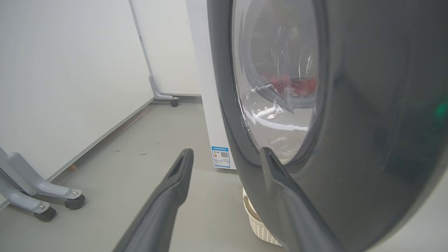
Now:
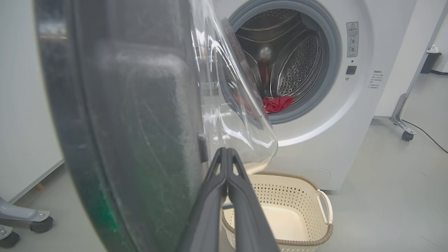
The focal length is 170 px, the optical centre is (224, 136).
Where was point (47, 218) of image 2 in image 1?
[79, 196]
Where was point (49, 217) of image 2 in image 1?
[82, 195]
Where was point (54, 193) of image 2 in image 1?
[86, 173]
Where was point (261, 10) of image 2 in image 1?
out of view
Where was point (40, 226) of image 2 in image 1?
[74, 203]
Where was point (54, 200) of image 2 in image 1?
[86, 179]
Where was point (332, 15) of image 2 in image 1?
out of view
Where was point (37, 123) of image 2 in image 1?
[69, 108]
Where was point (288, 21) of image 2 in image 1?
out of view
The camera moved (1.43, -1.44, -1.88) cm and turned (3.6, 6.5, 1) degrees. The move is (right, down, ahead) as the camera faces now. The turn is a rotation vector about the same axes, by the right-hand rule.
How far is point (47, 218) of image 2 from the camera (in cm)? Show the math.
In image 1: (79, 196)
Lens distortion: too large to triangulate
Depth by eye ≈ 54.4 cm
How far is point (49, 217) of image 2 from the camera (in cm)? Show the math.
In image 1: (82, 195)
Lens distortion: too large to triangulate
Depth by eye ≈ 56.0 cm
